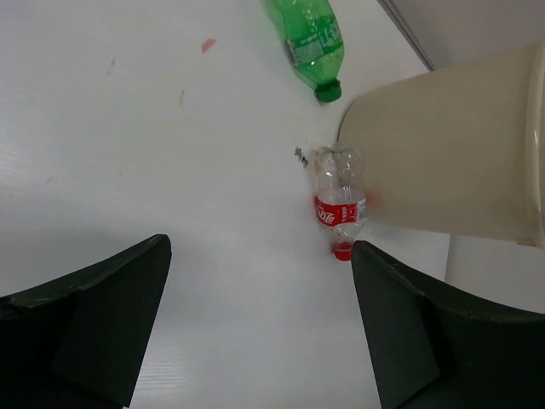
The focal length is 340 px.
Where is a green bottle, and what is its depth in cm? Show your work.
Location: (314, 43)
Edges: (290, 54), (340, 31)
Span in pixels = √((340 − 290)² + (54 − 31)²) = 55 px
True span ≈ 6.1 cm
Distance from the camera = focal length × true span / span in pixels = 340 × 6.1 / 55 = 37.7 cm
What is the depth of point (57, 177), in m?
0.245
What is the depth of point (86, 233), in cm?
26.0
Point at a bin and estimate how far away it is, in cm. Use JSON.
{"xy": [451, 163], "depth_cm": 35.0}
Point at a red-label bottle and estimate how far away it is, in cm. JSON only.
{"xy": [340, 205], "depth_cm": 41.3}
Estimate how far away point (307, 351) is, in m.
0.450
